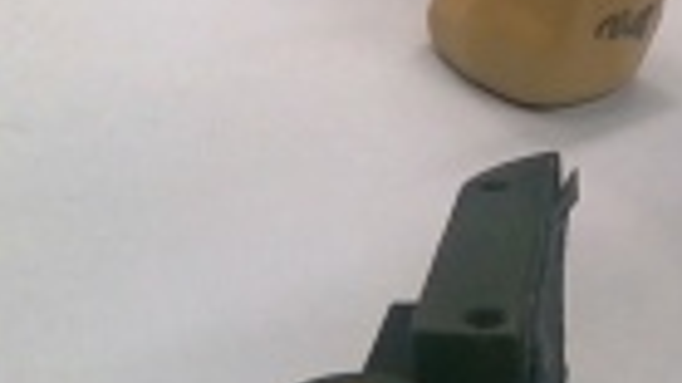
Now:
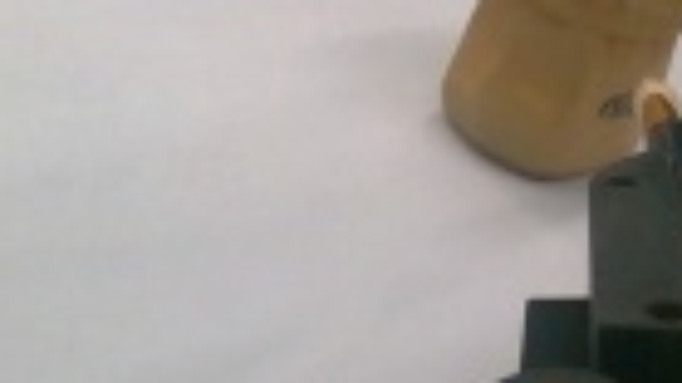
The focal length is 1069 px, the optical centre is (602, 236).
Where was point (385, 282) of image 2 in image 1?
[371, 219]
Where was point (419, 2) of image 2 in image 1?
out of view
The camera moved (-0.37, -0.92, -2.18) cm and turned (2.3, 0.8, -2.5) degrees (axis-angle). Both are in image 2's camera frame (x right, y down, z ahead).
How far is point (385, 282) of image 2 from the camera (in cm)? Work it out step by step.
In image 1: (371, 219)
Lens distortion: small
Without the rotation = (371, 219) rotated by (-2.3, -0.8, 2.5) degrees = (355, 252)
Shift in x = 355 - 385 = -30 px
Pixels from centre = 355 - 602 = -247 px
Depth = (focal length · move right - pixels from centre · move ahead) / shift = (1069 · (-0.37) - (-247) · (-2.18)) / (-30) = (-395.53 - 538.46) / (-30) = -933.99 / (-30) = 31.1 cm
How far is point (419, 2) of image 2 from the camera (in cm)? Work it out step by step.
In image 1: out of view, so can't triangulate
Estimated depth ≈ 48.9 cm
